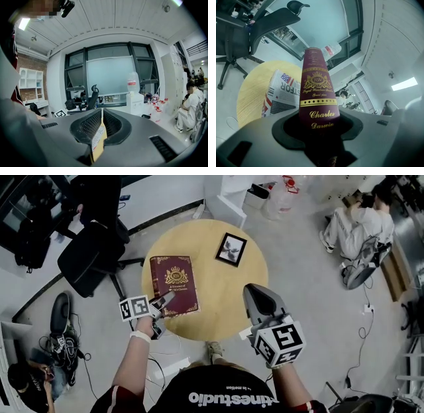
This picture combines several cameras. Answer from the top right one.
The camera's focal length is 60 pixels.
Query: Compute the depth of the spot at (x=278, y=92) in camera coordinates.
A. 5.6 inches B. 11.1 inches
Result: A.
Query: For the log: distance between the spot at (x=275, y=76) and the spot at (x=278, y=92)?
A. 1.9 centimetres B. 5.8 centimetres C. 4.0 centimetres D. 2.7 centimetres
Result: B.
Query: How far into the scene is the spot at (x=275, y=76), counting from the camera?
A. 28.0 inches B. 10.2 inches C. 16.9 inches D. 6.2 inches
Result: D.
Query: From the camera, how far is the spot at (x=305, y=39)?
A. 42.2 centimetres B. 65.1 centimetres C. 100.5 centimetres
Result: C.
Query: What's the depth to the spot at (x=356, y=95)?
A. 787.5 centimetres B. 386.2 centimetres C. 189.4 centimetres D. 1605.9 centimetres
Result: A.
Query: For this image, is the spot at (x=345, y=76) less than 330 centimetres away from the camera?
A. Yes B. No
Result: A.
